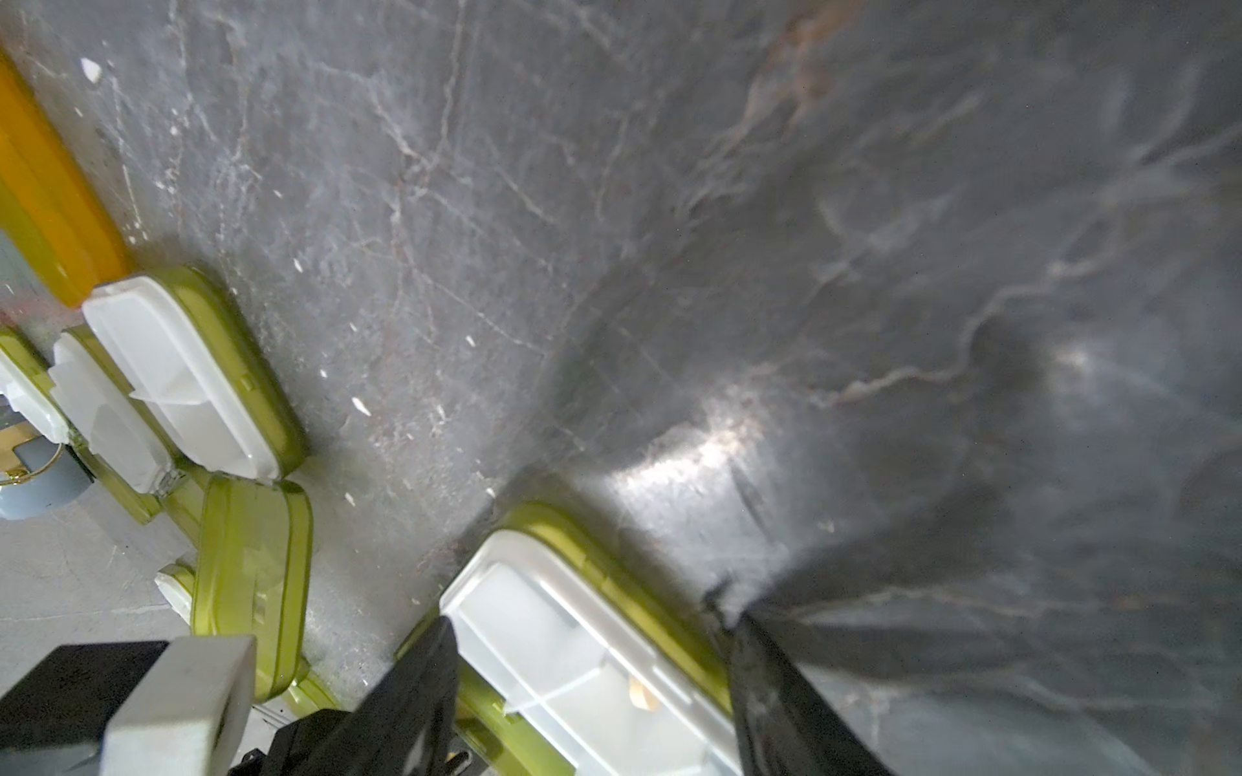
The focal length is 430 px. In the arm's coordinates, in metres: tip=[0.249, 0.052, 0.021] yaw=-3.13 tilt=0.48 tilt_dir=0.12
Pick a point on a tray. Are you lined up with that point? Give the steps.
Tray: pixel (558, 645)
Spot straight below the gripper: (605, 631)
Offset right in the image: about -0.013 m
Offset up in the image: about -0.017 m
Image right, in the arm's axes = (cos(yaw), sin(yaw)) = (cos(-3.13), sin(-3.13)) = (-1.000, -0.012)
Image up, in the arm's axes = (-sin(yaw), cos(yaw)) = (0.012, -1.000)
Move = offset right * image right + offset up * image up = -0.013 * (-1.000, -0.012) + (-0.017) * (0.012, -1.000) = (0.013, 0.017) m
Target = tip + move = (0.249, 0.052) + (0.013, 0.017) = (0.262, 0.069) m
Distance to move = sqrt(0.013^2 + 0.017^2) = 0.021 m
Lined up (within 0.02 m)? 0.021 >= 0.02, so no
